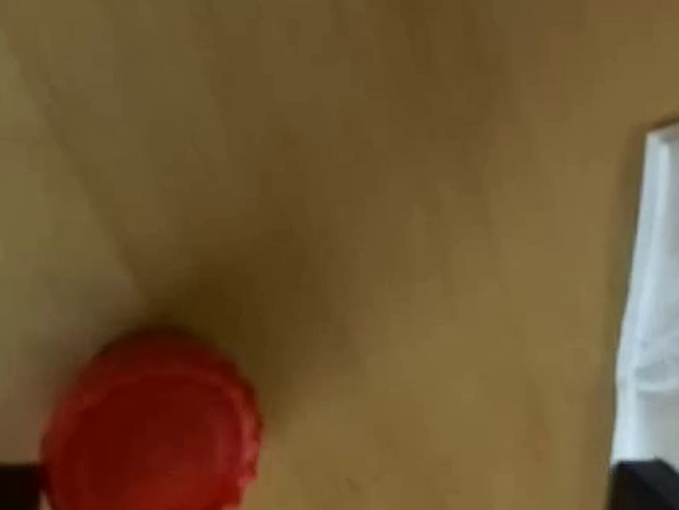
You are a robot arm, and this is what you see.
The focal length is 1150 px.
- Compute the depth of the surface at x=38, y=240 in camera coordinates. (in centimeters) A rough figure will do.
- 15 centimeters
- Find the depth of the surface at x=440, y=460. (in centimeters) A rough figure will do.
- 19 centimeters
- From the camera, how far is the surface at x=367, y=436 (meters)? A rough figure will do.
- 0.18 meters
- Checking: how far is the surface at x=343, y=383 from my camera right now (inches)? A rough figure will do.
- 7 inches
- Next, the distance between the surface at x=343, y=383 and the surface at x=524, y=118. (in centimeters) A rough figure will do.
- 5 centimeters
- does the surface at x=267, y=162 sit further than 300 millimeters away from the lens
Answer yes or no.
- no
